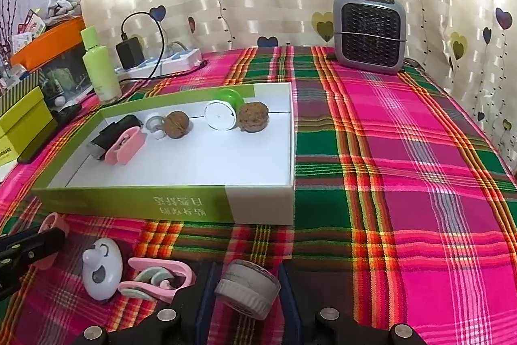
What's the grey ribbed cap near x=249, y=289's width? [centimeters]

About 2.6 centimeters, judging by the image.

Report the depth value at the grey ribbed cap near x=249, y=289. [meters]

0.102 meters from the camera.

